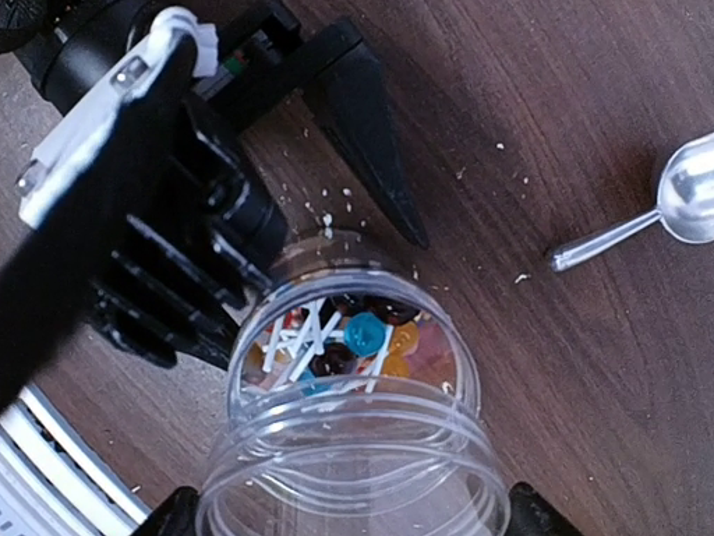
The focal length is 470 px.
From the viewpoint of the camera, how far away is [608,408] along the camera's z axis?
25.4 centimetres

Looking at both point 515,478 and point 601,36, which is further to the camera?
point 515,478

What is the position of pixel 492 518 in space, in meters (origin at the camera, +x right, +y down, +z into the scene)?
(0.030, 0.054, 0.090)

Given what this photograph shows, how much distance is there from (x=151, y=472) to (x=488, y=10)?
30.5 cm

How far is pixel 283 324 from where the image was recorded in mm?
142

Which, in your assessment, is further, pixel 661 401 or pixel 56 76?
pixel 661 401

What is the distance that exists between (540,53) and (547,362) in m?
0.163

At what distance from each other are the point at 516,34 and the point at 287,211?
0.145 m

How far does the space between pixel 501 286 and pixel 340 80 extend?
0.142 m

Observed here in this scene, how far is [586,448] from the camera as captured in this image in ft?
0.848

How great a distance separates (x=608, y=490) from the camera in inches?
10.58

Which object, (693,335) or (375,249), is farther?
(693,335)

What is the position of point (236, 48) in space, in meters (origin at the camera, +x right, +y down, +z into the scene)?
(-0.035, -0.064, 0.125)

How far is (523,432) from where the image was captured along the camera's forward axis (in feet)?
0.820

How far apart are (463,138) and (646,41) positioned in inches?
5.29

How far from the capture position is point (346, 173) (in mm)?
214

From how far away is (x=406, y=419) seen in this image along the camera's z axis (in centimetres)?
9.1

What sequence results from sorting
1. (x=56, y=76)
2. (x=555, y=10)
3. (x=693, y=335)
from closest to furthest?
1. (x=56, y=76)
2. (x=555, y=10)
3. (x=693, y=335)

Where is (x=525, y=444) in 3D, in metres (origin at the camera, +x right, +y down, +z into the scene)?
(0.098, 0.103, 0.252)

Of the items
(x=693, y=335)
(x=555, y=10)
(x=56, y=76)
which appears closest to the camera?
(x=56, y=76)

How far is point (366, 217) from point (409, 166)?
1.22 inches

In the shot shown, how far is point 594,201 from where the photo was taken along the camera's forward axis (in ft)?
0.751

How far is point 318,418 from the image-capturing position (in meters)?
0.088
